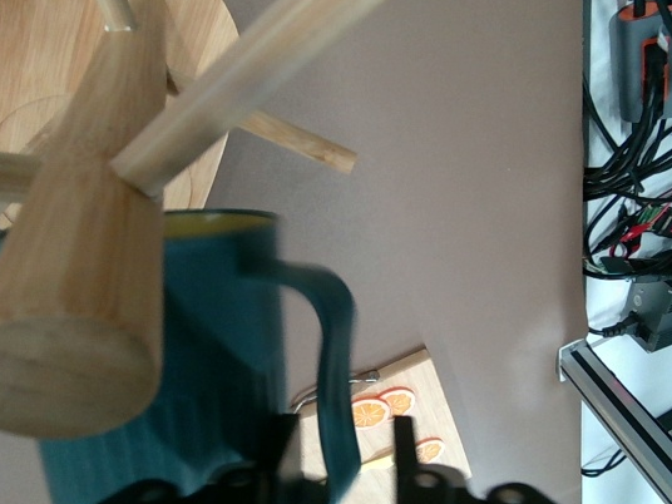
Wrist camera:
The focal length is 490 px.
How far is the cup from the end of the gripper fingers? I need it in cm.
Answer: Approximately 5.3 centimetres.
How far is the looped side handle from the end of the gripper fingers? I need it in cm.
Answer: Approximately 6.7 centimetres.
